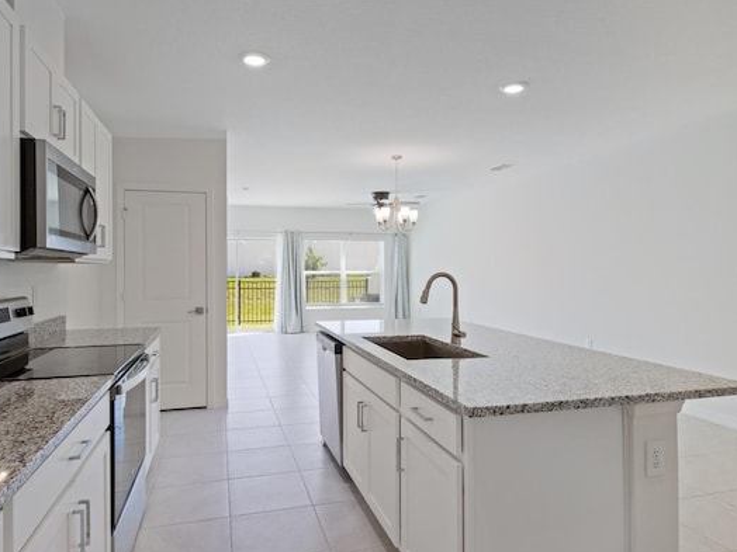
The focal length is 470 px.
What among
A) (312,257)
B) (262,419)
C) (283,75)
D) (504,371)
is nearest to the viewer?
(504,371)

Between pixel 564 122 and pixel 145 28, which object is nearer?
pixel 145 28

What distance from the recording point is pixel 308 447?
126 inches

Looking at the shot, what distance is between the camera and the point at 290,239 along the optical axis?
29.3ft

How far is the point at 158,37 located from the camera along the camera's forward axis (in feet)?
7.84

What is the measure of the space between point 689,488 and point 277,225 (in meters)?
7.45

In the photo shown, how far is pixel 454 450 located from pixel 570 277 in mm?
4602

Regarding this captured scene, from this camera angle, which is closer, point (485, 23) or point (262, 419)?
point (485, 23)

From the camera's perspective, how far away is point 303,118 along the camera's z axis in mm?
3788

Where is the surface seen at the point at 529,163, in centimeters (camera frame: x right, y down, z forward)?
(185, -130, 554)

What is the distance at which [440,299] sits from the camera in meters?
8.60

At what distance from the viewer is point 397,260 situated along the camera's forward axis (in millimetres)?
9666

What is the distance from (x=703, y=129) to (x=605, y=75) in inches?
63.3

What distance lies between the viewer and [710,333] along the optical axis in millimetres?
4013

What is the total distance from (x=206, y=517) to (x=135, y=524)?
0.37m

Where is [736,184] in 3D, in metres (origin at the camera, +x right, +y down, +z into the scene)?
(2.84, -0.71, 3.82)

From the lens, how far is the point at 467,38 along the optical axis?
8.31 feet

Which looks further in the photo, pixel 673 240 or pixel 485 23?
pixel 673 240

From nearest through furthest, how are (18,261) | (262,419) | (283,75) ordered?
(18,261), (283,75), (262,419)

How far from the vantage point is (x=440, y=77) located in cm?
305

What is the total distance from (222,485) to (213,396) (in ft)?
5.21

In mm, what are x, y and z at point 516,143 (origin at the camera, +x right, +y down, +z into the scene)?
(1448, -1299, 4696)

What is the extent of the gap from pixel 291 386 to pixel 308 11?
3.64 metres
